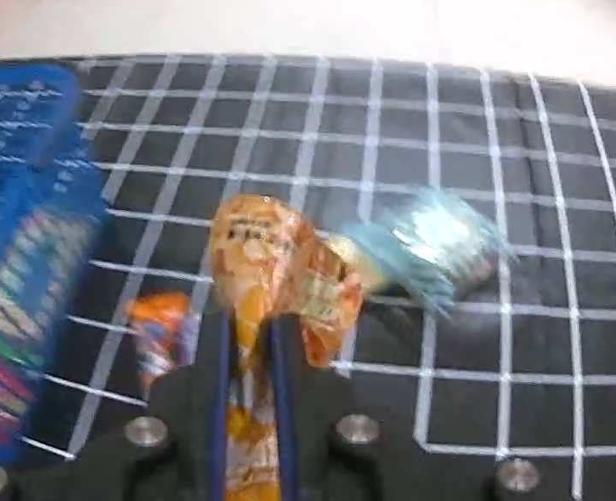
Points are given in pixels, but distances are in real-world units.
dist point <277, 73> to point <108, 130>:
16.2 cm.
less depth (point <36, 213> vs point <277, 73>):
Point <36, 213>.
point <370, 473> camera depth:
8.0 cm.
point <317, 436> z-depth:
8.8 cm.
point <247, 484> depth from viewpoint:
11.7 cm.
point <216, 126> z-depth:
42.9 cm.
